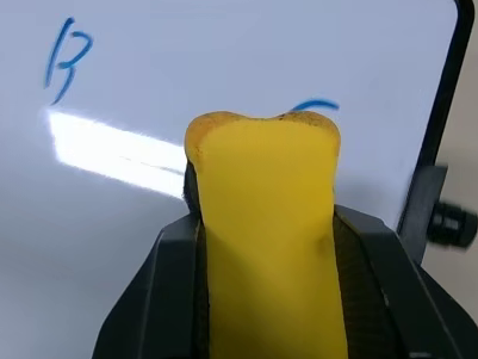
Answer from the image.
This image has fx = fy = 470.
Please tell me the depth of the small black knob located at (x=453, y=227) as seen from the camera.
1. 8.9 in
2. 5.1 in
2
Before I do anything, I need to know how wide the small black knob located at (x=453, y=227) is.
0.5 in
